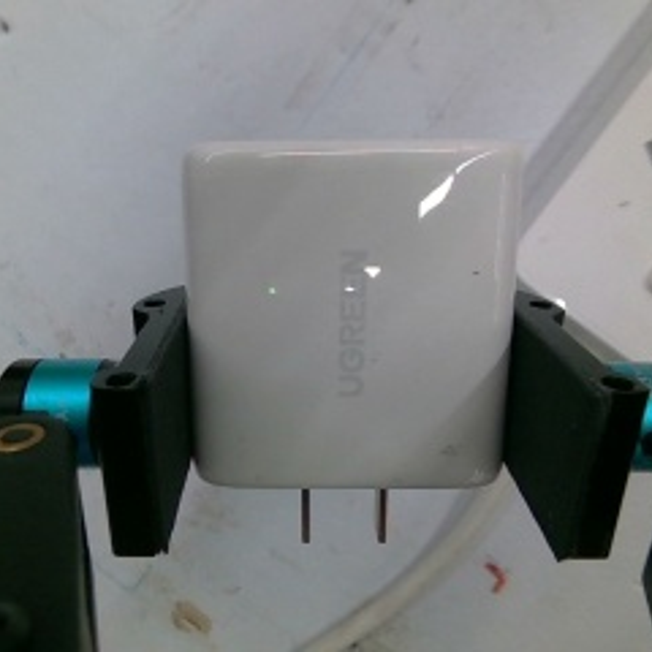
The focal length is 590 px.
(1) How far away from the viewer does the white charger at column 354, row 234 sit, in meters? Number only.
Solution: 0.088
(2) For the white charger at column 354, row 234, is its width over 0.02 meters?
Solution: yep
